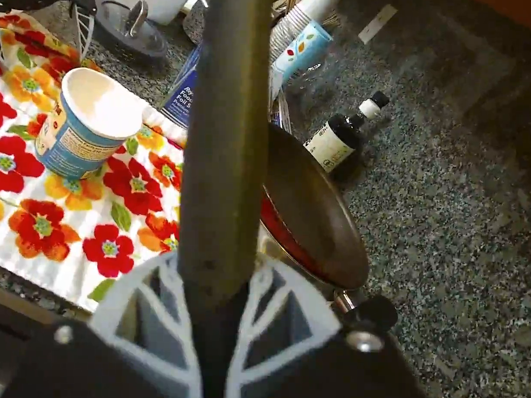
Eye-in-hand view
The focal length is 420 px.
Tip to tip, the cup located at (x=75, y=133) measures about twelve centimetres.
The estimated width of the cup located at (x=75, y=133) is seven centimetres.
